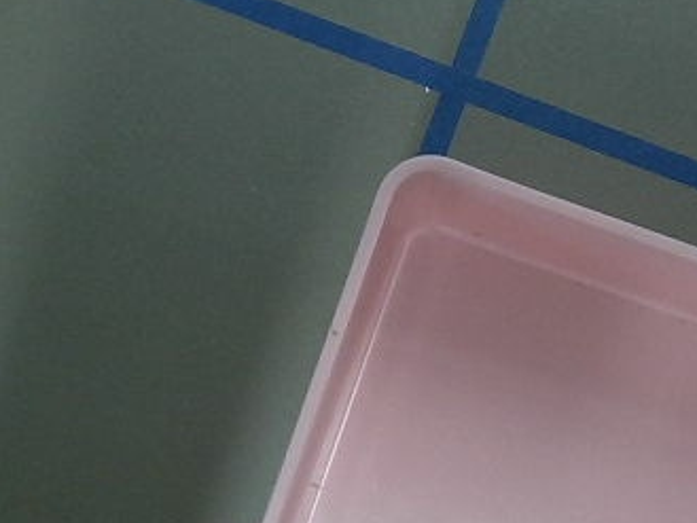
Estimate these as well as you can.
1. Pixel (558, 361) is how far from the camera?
35.9 cm
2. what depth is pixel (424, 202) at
30.7 cm
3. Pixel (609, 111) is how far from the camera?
36.4 cm
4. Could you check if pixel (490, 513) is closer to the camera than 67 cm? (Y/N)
Y
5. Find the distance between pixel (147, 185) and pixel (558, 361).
16.6 cm
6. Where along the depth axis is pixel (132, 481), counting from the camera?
36.7 cm
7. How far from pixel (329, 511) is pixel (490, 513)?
6.0 cm
